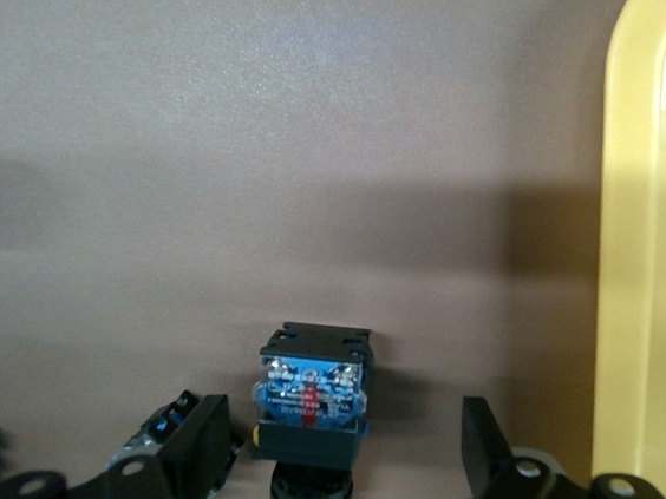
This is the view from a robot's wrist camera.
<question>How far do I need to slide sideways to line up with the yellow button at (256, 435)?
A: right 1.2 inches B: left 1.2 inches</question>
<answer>B: left 1.2 inches</answer>
